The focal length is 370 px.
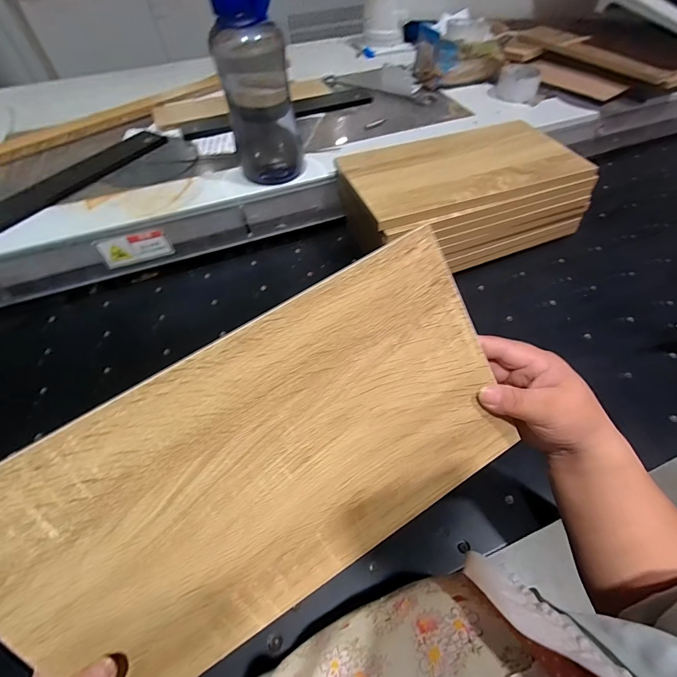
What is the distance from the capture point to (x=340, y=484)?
0.886ft

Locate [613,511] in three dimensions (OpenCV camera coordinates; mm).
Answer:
(218, 137, 272)

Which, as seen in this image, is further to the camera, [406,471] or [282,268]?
[282,268]

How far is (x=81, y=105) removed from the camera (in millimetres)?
903

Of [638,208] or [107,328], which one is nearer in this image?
[107,328]

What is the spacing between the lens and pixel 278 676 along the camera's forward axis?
0.228m

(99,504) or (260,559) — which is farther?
(260,559)

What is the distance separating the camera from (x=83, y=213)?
621 millimetres

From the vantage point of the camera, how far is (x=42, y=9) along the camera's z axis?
66.93 inches

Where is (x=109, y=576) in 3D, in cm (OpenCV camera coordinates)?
(-14.6, 15.4, 23.9)

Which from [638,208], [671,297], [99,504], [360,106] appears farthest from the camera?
[360,106]

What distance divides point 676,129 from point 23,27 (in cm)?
234.6

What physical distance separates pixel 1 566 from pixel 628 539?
42.6cm

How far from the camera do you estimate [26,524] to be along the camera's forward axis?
0.225 m

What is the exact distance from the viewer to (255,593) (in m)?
0.263

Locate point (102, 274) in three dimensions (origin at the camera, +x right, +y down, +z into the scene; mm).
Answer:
(-375, -100, 626)

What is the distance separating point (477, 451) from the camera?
29.6cm

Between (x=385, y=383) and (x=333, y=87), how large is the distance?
0.828 m

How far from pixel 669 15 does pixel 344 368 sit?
88.8 centimetres

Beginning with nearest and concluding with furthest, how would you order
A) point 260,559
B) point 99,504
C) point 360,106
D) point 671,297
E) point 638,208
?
point 99,504, point 260,559, point 671,297, point 638,208, point 360,106

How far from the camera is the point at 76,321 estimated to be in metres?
0.622

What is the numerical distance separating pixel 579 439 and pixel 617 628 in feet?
0.421

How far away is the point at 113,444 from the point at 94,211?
531mm
